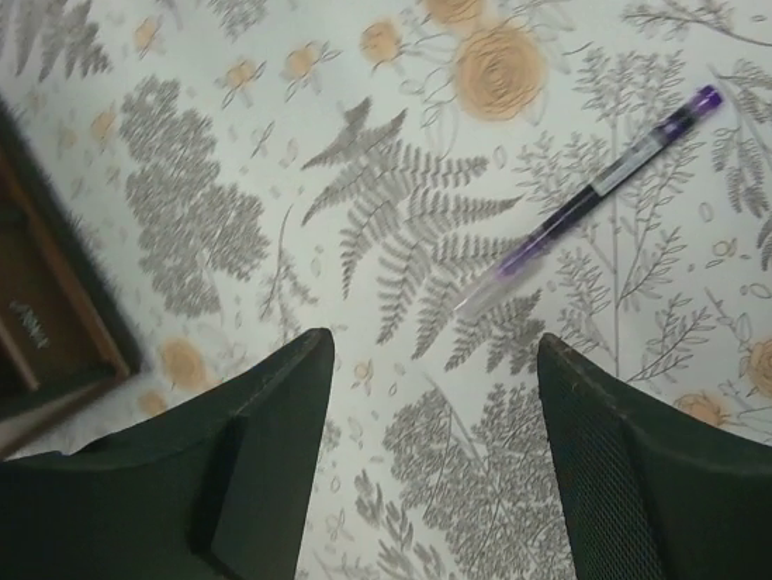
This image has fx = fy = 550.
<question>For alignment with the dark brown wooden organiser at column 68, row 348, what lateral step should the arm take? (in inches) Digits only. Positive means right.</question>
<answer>-7.9</answer>
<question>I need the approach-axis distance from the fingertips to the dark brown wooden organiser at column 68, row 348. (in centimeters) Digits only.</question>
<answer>7.8</answer>
